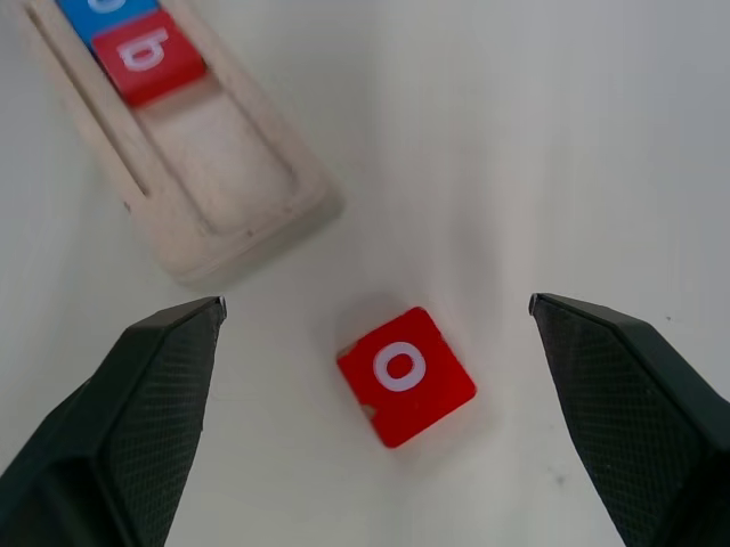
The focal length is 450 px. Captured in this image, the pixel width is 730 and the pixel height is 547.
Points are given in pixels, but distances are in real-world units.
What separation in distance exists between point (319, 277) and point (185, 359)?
69mm

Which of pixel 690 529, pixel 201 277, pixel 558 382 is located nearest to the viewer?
pixel 690 529

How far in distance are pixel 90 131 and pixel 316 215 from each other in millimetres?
82

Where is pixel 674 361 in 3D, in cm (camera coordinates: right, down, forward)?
(4.8, 1.4, 6.8)

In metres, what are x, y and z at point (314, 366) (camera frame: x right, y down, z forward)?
(-0.013, 0.028, 0.135)

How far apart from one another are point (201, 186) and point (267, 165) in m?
0.023

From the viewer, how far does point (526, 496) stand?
121 mm

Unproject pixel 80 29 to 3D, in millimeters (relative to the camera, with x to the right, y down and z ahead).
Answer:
(-101, -89, 161)

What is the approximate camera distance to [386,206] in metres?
0.154

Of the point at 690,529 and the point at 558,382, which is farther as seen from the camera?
the point at 558,382

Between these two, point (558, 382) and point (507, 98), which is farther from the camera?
point (507, 98)

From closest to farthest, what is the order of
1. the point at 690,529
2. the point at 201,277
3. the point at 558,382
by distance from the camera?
the point at 690,529 → the point at 558,382 → the point at 201,277

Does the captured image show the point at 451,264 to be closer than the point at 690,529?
No

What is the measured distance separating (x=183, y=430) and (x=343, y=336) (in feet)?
0.219

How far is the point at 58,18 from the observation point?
0.163m

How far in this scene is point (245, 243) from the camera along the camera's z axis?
140mm

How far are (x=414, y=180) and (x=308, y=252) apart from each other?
0.045 metres

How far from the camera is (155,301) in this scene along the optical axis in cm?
14.2

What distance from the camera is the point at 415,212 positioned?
0.154 m

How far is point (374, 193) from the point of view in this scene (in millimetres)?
155

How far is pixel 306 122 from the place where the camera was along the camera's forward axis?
0.163 metres

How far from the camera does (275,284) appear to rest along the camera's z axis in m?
0.143

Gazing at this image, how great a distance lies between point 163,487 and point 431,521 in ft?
0.258
